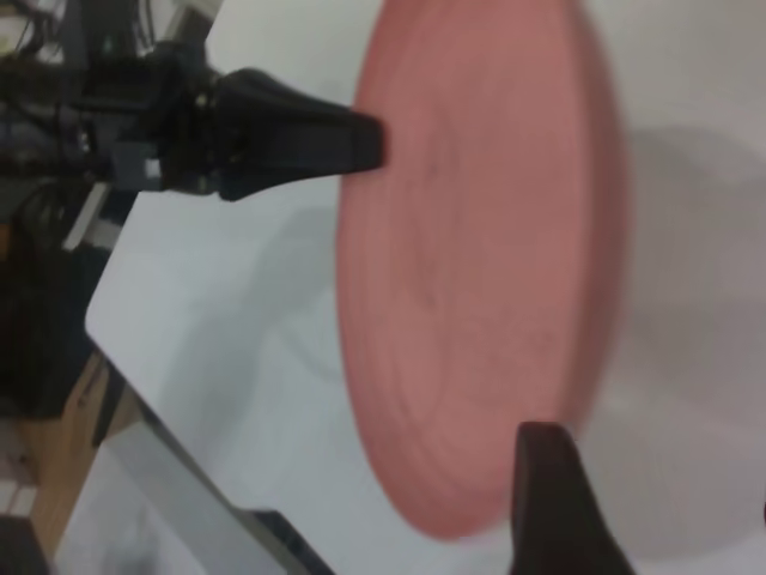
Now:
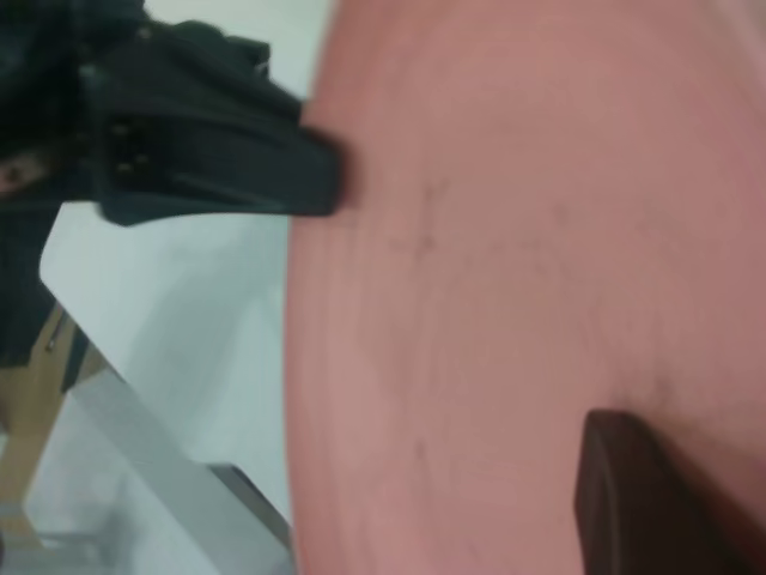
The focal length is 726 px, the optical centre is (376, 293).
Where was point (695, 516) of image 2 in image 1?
on the gripper
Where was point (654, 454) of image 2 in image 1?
on the gripper
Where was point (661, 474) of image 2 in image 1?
on the gripper
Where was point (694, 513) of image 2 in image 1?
on the gripper
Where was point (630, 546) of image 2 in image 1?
on the gripper
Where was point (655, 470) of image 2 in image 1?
on the gripper
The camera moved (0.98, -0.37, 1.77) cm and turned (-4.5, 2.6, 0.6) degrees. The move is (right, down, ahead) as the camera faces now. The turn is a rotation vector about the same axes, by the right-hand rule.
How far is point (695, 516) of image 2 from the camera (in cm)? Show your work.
In image 1: it moves with the camera, so can't triangulate
Estimated depth: about 9.6 cm
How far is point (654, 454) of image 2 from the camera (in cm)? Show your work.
In image 1: it moves with the camera, so can't triangulate
Estimated depth: about 11.0 cm
